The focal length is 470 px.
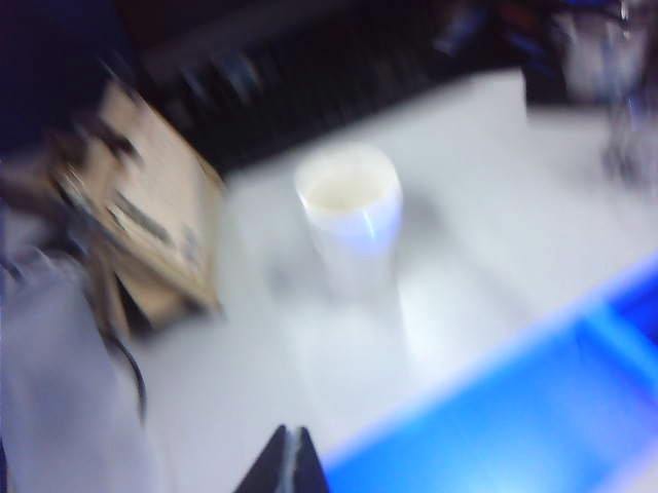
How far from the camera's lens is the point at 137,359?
444 millimetres

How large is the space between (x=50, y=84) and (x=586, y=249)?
0.699 metres

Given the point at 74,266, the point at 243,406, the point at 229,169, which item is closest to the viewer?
the point at 243,406

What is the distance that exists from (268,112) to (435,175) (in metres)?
0.234

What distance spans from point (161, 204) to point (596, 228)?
0.432 metres

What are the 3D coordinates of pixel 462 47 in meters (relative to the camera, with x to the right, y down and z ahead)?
(0.172, -0.277, 0.648)

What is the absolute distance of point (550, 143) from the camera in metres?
0.568

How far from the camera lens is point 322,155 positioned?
610 millimetres

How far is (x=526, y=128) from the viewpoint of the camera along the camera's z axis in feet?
1.937

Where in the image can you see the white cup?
[350, 211]

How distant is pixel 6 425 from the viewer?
1.246ft

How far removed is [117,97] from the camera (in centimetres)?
44.8

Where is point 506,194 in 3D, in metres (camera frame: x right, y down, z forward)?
(0.189, -0.060, 0.523)

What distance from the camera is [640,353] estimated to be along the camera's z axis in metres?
0.362

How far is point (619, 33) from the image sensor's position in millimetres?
547

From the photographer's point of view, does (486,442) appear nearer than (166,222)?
Yes

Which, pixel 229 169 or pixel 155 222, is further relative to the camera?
pixel 229 169

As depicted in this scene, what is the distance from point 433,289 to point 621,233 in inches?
7.81
